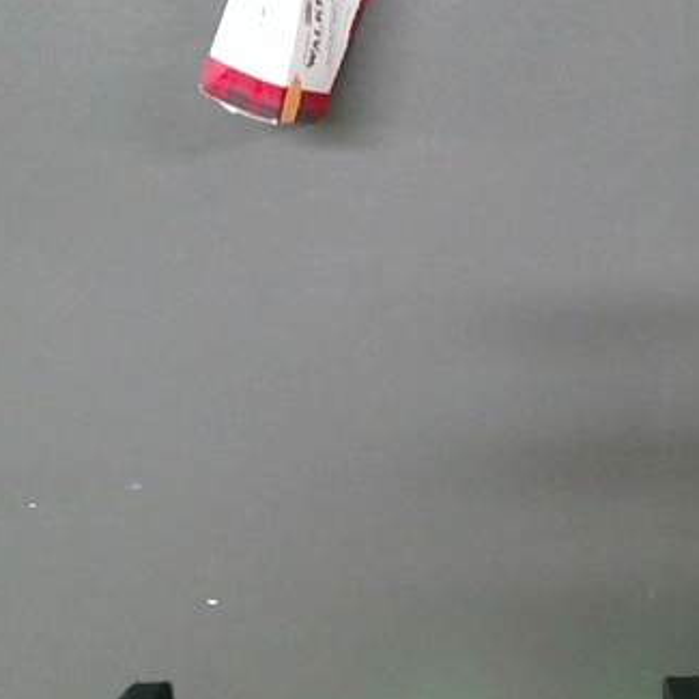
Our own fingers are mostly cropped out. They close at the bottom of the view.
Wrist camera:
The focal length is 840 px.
(1) In this image, how far are the gripper's fingertips from the slim dark-red cookie carton @ (300,3)?
Solution: That's about 34.9 cm.
